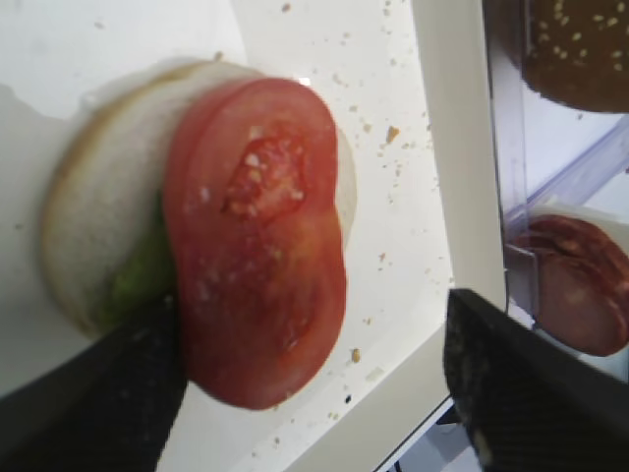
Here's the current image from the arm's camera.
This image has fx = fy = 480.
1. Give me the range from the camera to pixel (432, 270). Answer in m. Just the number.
0.231
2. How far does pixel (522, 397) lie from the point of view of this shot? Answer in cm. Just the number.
8.2
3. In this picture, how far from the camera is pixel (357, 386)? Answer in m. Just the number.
0.223
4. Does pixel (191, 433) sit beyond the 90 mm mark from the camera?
Yep
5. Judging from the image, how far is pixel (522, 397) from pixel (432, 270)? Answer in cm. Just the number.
15.0
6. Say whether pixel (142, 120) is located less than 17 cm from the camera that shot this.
Yep
